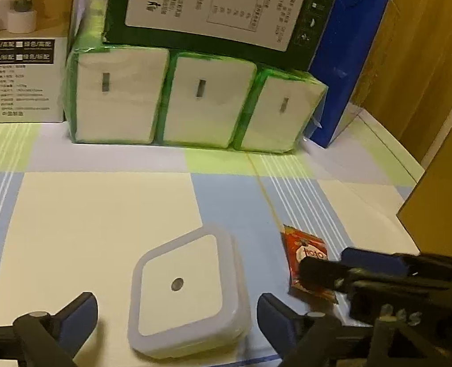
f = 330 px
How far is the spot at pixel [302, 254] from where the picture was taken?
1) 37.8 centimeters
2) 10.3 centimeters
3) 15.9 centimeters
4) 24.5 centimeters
4

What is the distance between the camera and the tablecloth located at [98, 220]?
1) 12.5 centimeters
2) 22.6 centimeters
2

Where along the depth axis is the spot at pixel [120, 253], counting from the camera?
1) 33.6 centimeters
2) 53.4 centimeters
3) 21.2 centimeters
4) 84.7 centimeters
3

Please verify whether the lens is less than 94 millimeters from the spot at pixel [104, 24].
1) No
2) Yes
1

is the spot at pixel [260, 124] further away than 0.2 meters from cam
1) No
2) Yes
2

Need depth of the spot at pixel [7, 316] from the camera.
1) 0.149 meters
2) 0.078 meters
1

